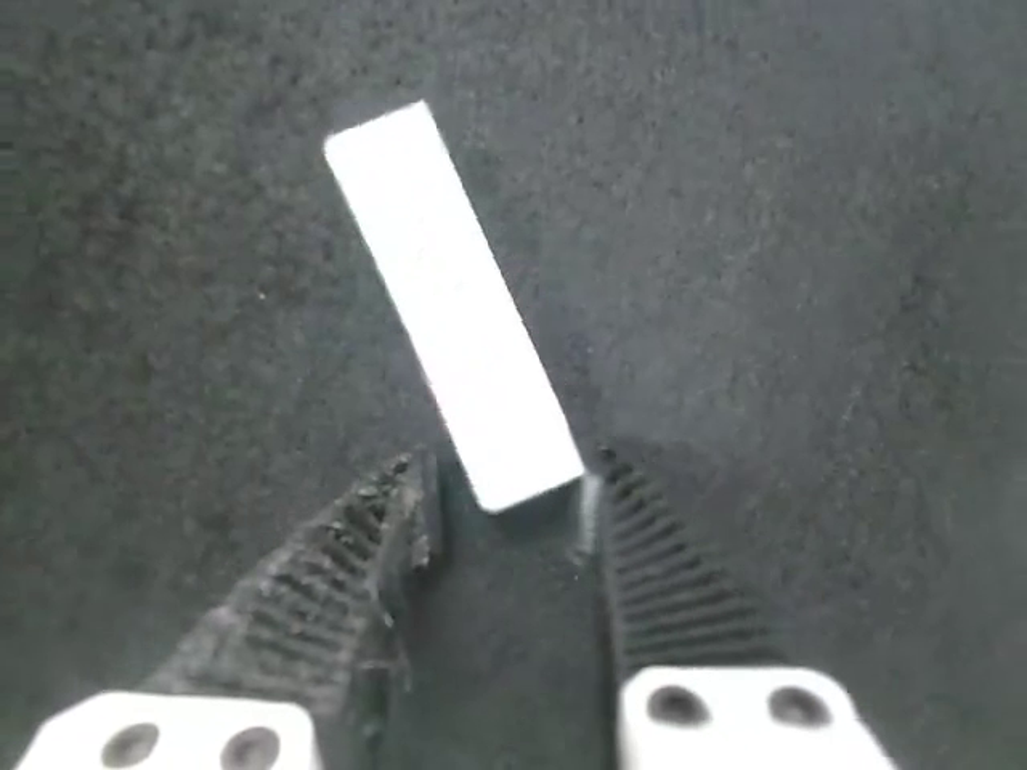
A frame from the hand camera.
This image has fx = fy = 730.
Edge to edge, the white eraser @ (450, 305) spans 2.1 cm.
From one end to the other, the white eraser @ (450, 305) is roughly 7.5 cm.
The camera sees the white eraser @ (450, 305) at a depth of 13.6 cm.
